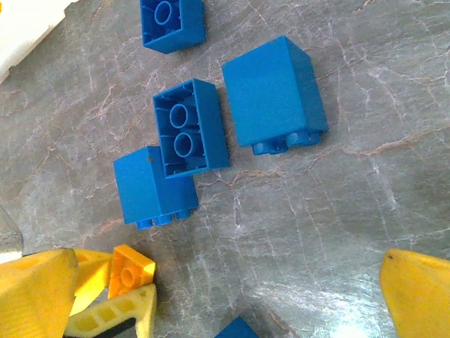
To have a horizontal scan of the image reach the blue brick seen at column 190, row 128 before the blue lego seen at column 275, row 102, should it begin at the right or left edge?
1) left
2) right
1) left
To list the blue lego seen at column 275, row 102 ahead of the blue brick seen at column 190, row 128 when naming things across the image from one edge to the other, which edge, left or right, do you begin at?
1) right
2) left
1) right
